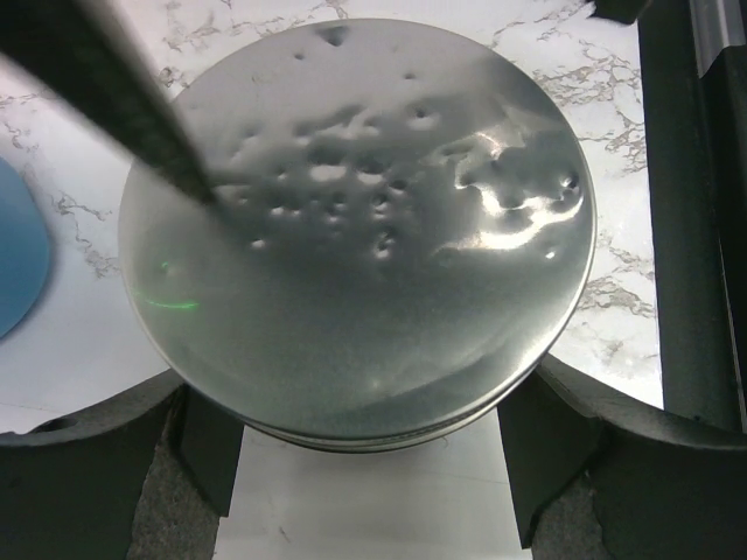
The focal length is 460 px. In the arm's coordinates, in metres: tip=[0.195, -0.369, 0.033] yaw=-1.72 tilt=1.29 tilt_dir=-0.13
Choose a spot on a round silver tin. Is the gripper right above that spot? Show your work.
Round silver tin: at (351, 223)
Going straight down, the gripper lands at: (375, 339)
Offset right in the picture ≈ 0.004 m
Offset up in the picture ≈ -0.004 m
Picture right, in the arm's axes = (cos(yaw), sin(yaw)) = (cos(-1.72), sin(-1.72)) = (-0.149, -0.989)
Picture up, in the arm's axes = (-sin(yaw), cos(yaw)) = (0.989, -0.149)
Move = offset right × picture right + offset up × picture up = 0.004 × (-0.149, -0.989) + (-0.004) × (0.989, -0.149) = (-0.005, -0.003) m
Goal = tip + move = (0.195, -0.369) + (-0.005, -0.003) = (0.190, -0.372) m
Distance to move = √((-0.005)² + (-0.003)²) = 0.006 m
Lined up (within 0.02 m)? 0.006 < 0.02, so yes
